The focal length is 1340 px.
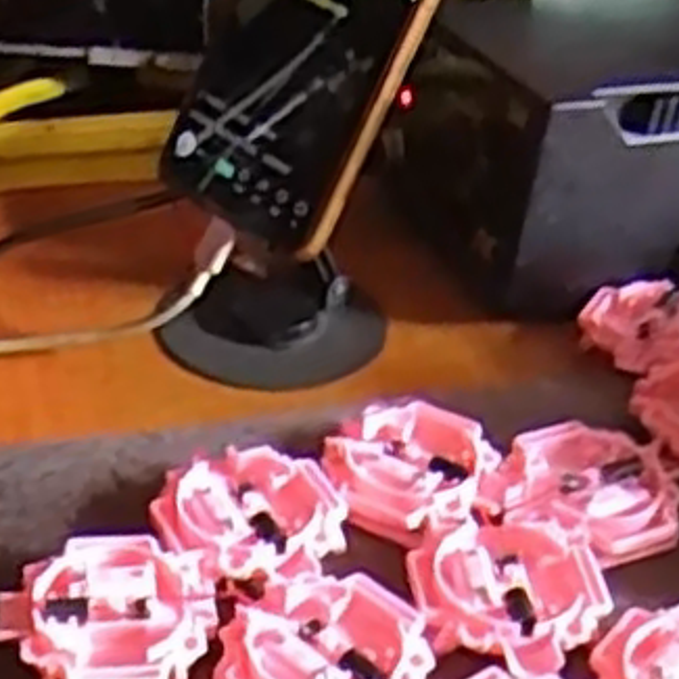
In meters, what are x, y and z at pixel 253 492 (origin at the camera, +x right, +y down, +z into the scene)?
(-0.025, 0.044, 0.386)

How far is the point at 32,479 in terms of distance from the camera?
402 millimetres

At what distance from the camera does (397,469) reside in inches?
15.78

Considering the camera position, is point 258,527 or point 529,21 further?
point 529,21

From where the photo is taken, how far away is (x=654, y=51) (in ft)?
1.95

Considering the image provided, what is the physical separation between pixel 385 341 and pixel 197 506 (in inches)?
5.08

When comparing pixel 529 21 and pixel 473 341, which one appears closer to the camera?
pixel 473 341

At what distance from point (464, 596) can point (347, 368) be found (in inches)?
5.27

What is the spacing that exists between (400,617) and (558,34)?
30.8cm

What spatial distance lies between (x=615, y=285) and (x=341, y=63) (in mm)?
148

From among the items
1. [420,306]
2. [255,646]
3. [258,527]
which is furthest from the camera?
[420,306]

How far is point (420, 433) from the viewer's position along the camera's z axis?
42.0 cm

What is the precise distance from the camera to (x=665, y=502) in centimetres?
39.9

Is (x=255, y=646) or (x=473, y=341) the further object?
(x=473, y=341)

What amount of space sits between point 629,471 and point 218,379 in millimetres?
145

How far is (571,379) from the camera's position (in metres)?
0.48

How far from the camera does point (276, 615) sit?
0.35 meters

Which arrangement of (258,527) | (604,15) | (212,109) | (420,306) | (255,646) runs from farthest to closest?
(604,15)
(420,306)
(212,109)
(258,527)
(255,646)

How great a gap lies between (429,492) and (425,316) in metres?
0.13

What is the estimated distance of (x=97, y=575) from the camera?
0.35 metres

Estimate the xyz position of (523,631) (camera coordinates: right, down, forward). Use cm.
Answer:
(4.9, 7.8, 35.4)

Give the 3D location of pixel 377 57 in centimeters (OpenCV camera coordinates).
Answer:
(1.1, -8.7, 41.7)

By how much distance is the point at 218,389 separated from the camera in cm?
45.9
